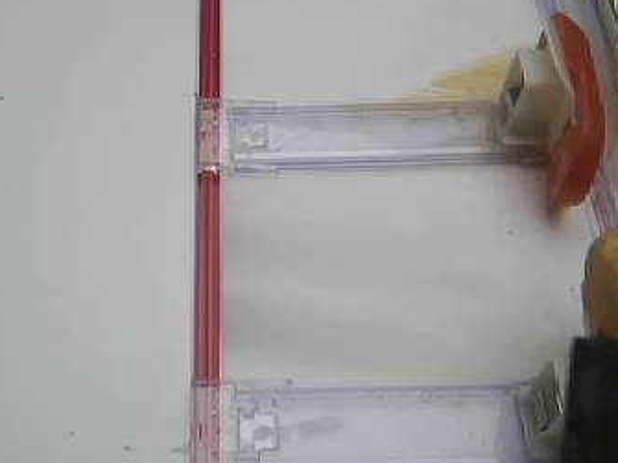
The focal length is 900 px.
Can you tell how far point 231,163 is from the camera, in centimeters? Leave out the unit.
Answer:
40
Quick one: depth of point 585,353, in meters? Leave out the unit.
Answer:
0.12
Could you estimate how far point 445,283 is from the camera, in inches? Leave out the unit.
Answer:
15
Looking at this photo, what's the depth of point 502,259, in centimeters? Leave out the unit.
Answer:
38
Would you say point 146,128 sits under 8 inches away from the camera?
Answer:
No
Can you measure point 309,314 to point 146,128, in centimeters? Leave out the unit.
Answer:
12
